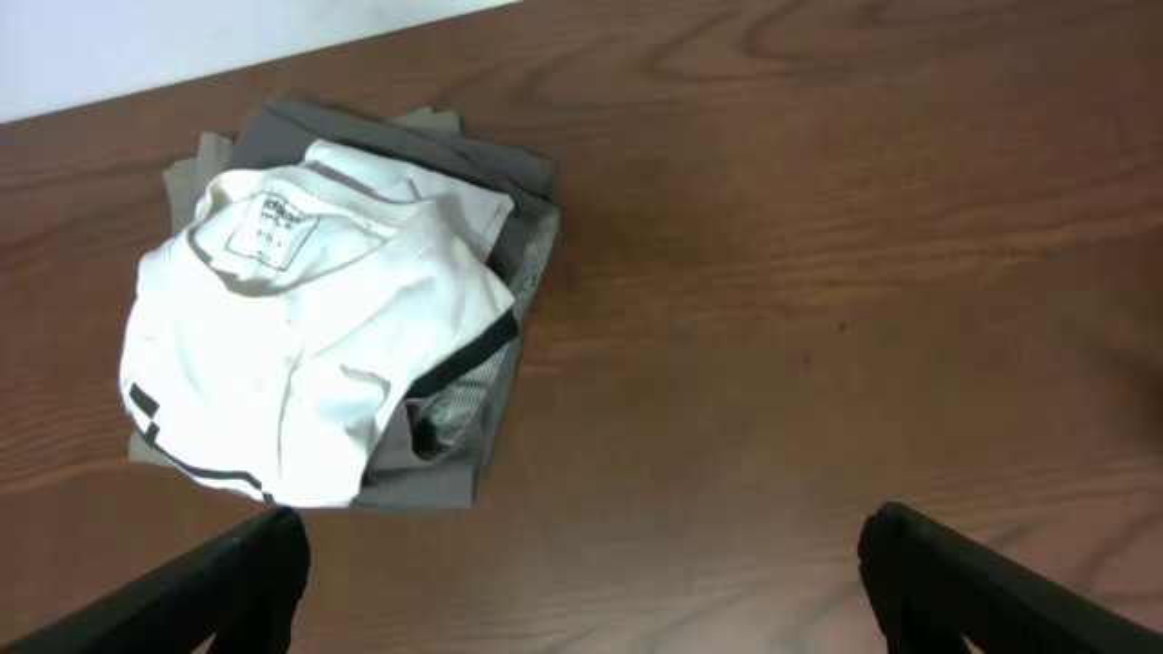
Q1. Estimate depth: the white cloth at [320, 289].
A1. Around 32.2cm.

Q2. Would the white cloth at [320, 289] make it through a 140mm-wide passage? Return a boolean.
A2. False

